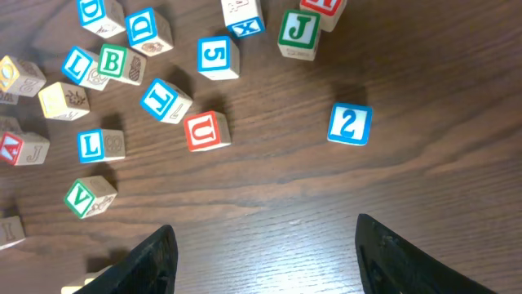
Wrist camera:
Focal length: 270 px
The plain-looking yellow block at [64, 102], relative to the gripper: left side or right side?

left

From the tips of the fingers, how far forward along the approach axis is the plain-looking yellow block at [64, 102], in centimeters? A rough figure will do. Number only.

19

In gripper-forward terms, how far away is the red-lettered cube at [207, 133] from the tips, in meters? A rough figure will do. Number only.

0.14

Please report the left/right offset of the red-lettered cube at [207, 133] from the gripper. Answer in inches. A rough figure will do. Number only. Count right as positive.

-2

